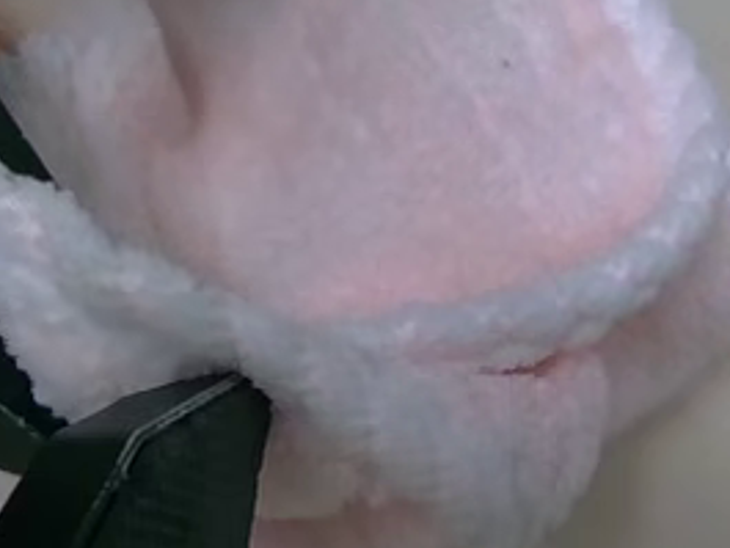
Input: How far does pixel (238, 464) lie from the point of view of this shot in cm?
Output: 8.7 cm
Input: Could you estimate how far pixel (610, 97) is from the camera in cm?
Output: 14.0 cm
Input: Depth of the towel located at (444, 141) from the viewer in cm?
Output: 14.8 cm
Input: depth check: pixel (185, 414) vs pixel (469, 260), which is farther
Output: Pixel (469, 260)
